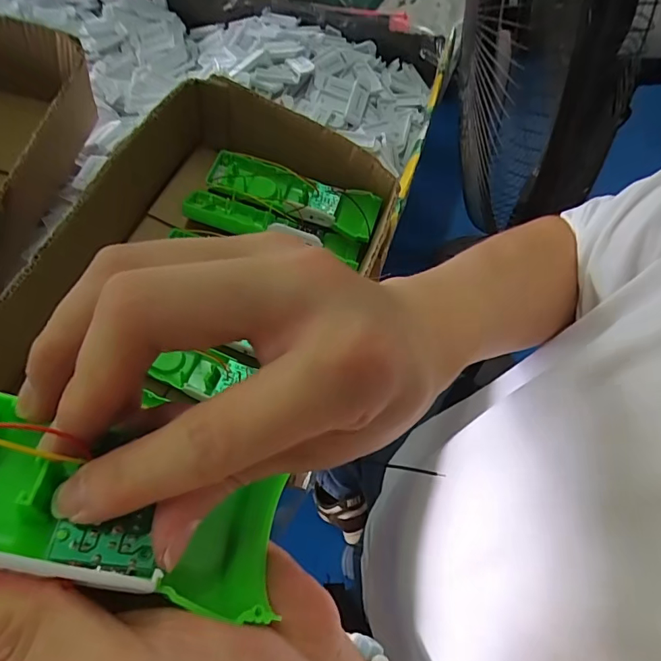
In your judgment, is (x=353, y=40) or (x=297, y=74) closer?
(x=297, y=74)

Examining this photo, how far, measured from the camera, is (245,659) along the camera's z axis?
0.12 meters

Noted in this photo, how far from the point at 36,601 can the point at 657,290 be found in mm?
274

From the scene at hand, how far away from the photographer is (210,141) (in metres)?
0.46

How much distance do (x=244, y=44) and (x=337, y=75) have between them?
139mm

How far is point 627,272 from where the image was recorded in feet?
0.84

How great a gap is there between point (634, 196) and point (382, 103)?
35.1cm

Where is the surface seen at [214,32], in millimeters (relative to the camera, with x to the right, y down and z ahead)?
(-160, -410, 646)

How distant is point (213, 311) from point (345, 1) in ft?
2.72

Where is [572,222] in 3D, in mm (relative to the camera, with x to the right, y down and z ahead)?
(160, -71, 311)

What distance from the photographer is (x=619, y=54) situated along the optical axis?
0.36 meters

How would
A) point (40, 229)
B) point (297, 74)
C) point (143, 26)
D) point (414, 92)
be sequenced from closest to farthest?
point (40, 229) < point (297, 74) < point (414, 92) < point (143, 26)

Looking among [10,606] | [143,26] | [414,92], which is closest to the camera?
[10,606]

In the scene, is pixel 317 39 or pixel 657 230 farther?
pixel 317 39

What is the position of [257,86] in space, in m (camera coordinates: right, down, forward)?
(-0.082, -0.274, 0.528)

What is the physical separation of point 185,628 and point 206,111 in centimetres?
41.7

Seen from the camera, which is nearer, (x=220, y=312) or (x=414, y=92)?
(x=220, y=312)

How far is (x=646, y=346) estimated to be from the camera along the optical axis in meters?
0.20

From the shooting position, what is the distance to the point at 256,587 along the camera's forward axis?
0.488 feet

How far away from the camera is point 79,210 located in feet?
1.13

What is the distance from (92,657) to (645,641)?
0.17 metres

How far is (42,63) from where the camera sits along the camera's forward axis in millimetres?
447

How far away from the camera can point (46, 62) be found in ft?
1.46
